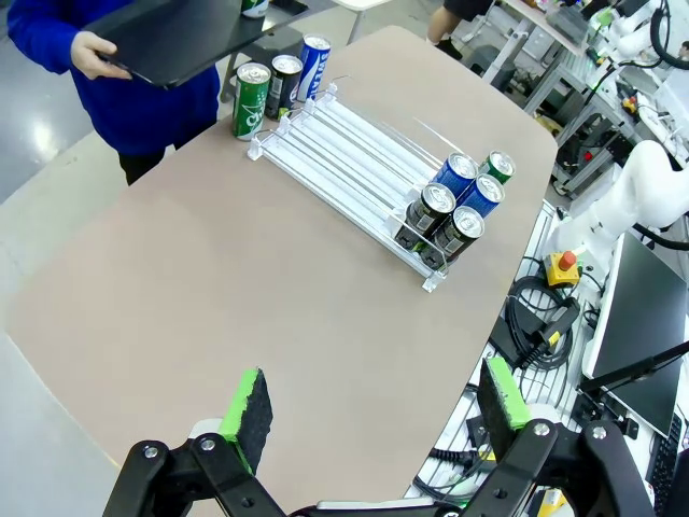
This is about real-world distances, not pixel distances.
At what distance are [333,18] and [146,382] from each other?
2.863 meters

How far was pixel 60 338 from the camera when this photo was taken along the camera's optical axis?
0.414m

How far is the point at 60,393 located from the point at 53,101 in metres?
1.955

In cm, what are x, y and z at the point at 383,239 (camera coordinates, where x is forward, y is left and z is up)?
(61.8, -6.3, 3.8)

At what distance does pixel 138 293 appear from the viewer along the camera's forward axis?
0.474 meters

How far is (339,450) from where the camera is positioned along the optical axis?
465mm

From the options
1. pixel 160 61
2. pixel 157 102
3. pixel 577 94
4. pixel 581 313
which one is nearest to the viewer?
pixel 160 61

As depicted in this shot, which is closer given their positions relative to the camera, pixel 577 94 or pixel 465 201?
pixel 465 201

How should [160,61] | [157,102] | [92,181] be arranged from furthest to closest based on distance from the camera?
1. [92,181]
2. [157,102]
3. [160,61]

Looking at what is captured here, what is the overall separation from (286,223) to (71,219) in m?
1.305

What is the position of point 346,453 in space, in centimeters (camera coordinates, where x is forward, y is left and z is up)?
(46.5, -0.3, -24.7)

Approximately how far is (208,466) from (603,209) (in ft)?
3.277

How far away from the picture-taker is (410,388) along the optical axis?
1.738ft

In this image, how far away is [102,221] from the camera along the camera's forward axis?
500 mm

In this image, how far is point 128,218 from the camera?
514mm

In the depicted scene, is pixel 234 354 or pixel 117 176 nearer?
pixel 234 354

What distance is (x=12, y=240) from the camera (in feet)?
3.980

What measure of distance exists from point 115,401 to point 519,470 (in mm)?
479

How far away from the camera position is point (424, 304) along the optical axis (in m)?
0.596

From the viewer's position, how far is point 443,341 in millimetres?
576

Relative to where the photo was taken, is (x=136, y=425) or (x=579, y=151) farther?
(x=579, y=151)

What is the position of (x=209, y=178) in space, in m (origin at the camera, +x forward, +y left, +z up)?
(0.582, 0.212, 0.134)

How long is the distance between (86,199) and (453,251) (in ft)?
5.065
